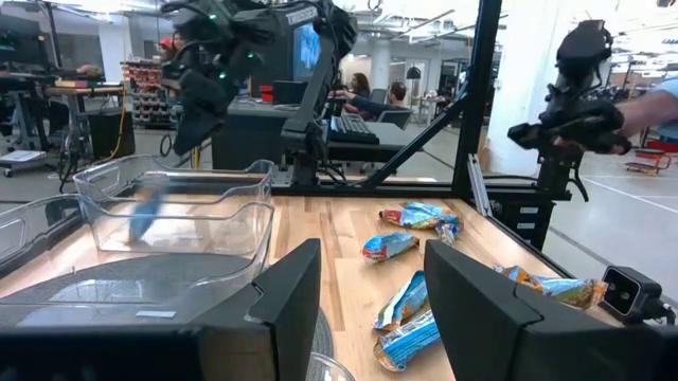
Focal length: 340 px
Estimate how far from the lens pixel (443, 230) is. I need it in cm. 58.1 cm
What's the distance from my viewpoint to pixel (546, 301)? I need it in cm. 6.6 cm
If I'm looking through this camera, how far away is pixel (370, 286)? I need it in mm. 440 mm
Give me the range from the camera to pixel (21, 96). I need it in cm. 311.9 cm
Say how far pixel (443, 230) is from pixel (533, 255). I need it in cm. 14.2 cm
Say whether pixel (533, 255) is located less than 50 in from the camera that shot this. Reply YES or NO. YES
